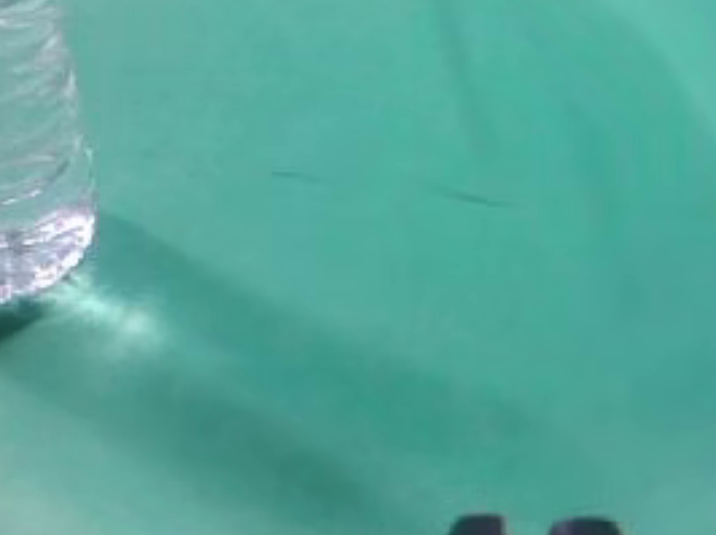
Input: Nearer to camera: point [636, 286], or point [432, 44]? Answer in a sentence.
Output: When point [636, 286] and point [432, 44] are compared by distance to the camera, the closer is point [636, 286].
Input: In this picture, how far from the camera is point [41, 272]? Answer in a sentence.
Output: Point [41, 272] has a depth from the camera of 355 mm.
Input: What's the distance to point [337, 52] from the camera position? Answer in a sentence.
Output: The scene depth at point [337, 52] is 446 mm.
Input: Out of point [283, 318] and point [658, 106], which one is the farther away? Answer in a sentence.
Output: Given point [283, 318] and point [658, 106], the farther one from the lens is point [658, 106].
Input: Would you say point [480, 224] sits under 240 mm away from the camera? Write 1 for yes and 0 for no.
Output: 0
